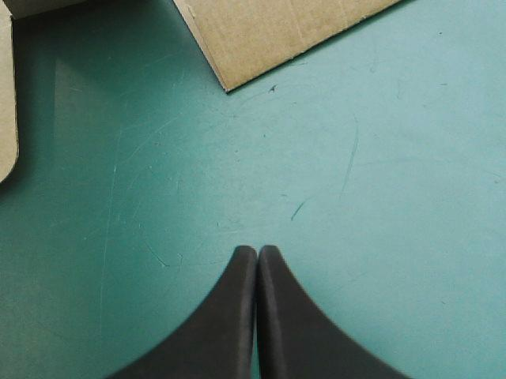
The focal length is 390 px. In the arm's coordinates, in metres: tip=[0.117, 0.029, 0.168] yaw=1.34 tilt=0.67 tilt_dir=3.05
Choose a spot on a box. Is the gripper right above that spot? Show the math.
Box: at (269, 32)
Going straight down, the gripper lands at: (270, 282)
Offset right in the image ≈ -0.001 m
Offset up in the image ≈ 0.146 m
Image right, in the arm's axes = (cos(yaw), sin(yaw)) = (cos(1.34), sin(1.34)) = (0.229, 0.973)
Image up, in the arm's axes = (-sin(yaw), cos(yaw)) = (-0.973, 0.229)
Move = offset right * image right + offset up * image up = -0.001 * (0.229, 0.973) + 0.146 * (-0.973, 0.229) = (-0.142, 0.032) m
New position = tip + move = (0.117, 0.029) + (-0.142, 0.032) = (-0.025, 0.061) m
Distance to move = sqrt((-0.142)^2 + 0.032^2) = 0.146 m
Lined up (within 0.02 m)? 0.146 >= 0.02, so no
